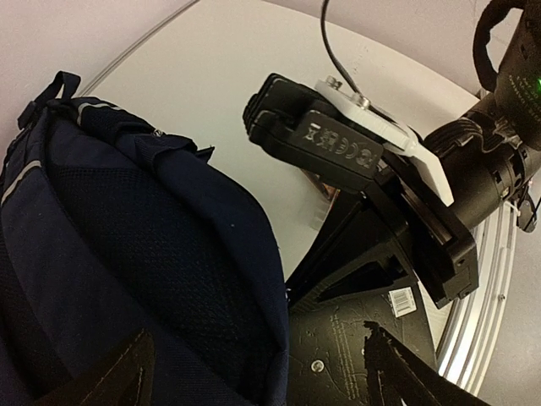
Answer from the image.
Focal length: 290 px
Q1. Measure how far the spot at pixel (387, 153) and the black notebook at (355, 347) are from each other. Give it in inches.
A1. 9.9 inches.

Q2. Measure how far the spot at pixel (499, 320) and the spot at pixel (347, 372) are from each other. Give it in inches.
A2. 10.2 inches.

Q3. Measure how far the spot at pixel (508, 271) and the spot at pixel (382, 213) are from each other. Give it in inches.
A3. 16.2 inches.

Q4. Measure how far the spot at pixel (459, 171) and the spot at pixel (144, 321) are from each other. Give it in inches.
A4. 7.3 inches.

Q5. Check which of the black notebook at (355, 347) and the spot at pixel (382, 213) is farther from the camera.
A5. The black notebook at (355, 347).

